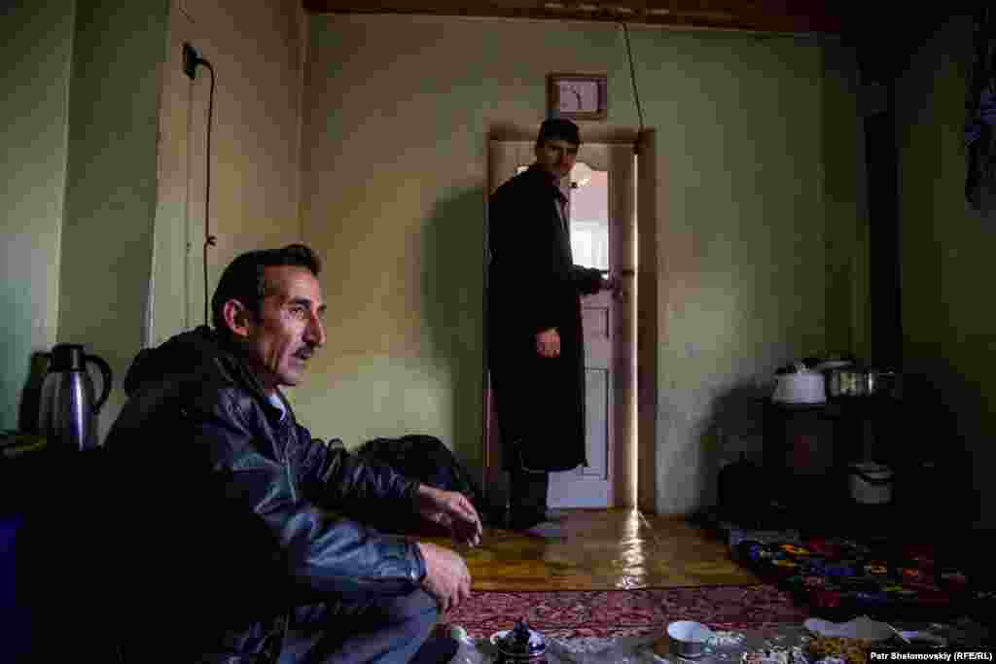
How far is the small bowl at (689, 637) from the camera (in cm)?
153.7
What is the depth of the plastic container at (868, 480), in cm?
268.9
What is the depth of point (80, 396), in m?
1.529
